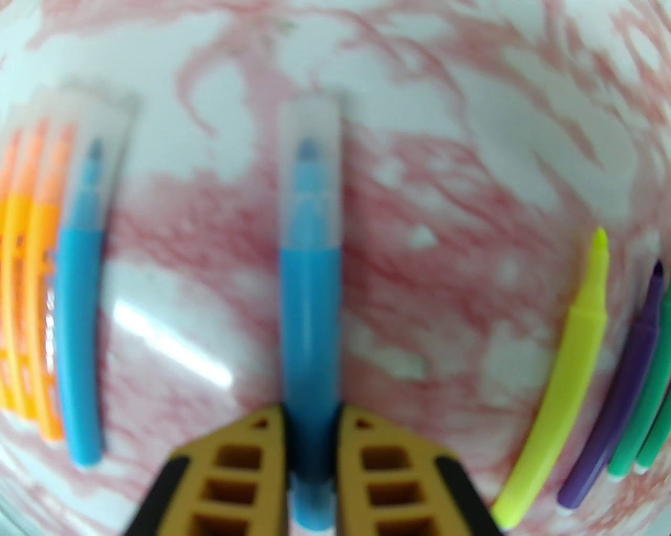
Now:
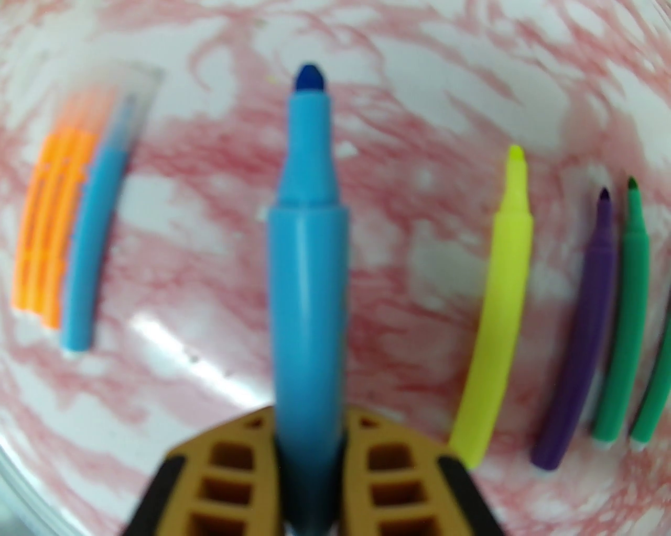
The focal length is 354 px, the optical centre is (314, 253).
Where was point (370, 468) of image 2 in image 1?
on the gripper
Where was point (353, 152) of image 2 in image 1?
[431, 240]
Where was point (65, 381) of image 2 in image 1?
[79, 475]
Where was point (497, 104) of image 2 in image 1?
[582, 169]
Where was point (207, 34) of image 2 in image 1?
[201, 38]
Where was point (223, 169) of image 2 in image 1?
[250, 261]
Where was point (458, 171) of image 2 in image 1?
[542, 259]
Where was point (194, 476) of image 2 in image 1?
on the gripper
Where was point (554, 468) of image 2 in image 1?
[576, 506]
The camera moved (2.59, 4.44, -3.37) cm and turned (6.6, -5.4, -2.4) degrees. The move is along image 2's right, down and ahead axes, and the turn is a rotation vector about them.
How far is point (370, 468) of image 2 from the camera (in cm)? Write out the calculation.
In image 1: it moves with the camera, so can't triangulate
Estimated depth ≈ 7.0 cm
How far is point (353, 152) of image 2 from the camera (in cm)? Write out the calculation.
In image 1: (431, 240)
Lens distortion: small
With the camera's turn undone = (431, 240) rotated by (-6.6, 5.4, 2.4) degrees = (469, 287)
Parallax in y = 287 - 152 = 135 px
Pixels from centre = 287 - 253 = 34 px
Depth = (focal length * move down - pixels from centre * move ahead) / parallax = (354 * 4.44 - 34 * (-3.37)) / 135 = (1571.76 - (-114.58)) / 135 = 1686.34 / 135 = 12.5 cm
